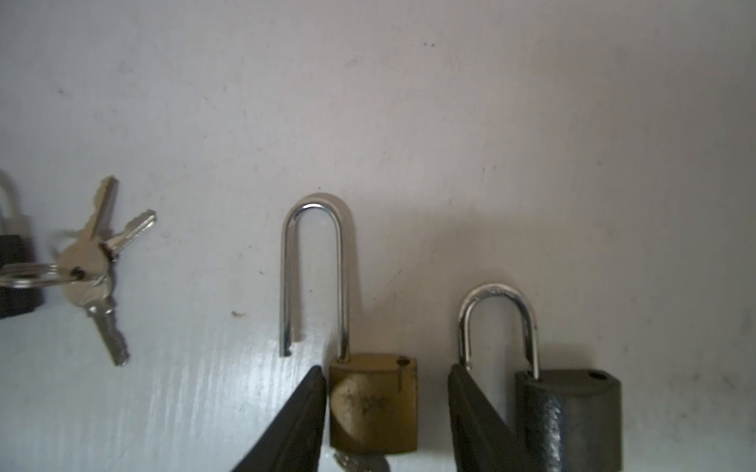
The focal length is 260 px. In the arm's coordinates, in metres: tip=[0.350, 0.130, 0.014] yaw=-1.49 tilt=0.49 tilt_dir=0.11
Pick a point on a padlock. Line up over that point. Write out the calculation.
Padlock: pixel (371, 380)
Going straight down, the gripper lands at: (384, 380)
Offset right in the picture ~ -0.005 m
Offset up in the picture ~ 0.002 m
Picture right, in the arm's axes = (cos(yaw), sin(yaw)) = (cos(-1.49), sin(-1.49)) = (0.081, -0.997)
Picture up, in the arm's axes = (-sin(yaw), cos(yaw)) = (0.997, 0.081)
Move = offset right * picture right + offset up * picture up = -0.005 * (0.081, -0.997) + 0.002 * (0.997, 0.081) = (0.002, 0.005) m
New position = tip + move = (0.350, 0.130) + (0.002, 0.005) = (0.352, 0.135) m
Length of the move = sqrt(0.002**2 + 0.005**2) = 0.005 m
Lined up to begin with (within 0.02 m)? 0.005 < 0.02, so yes
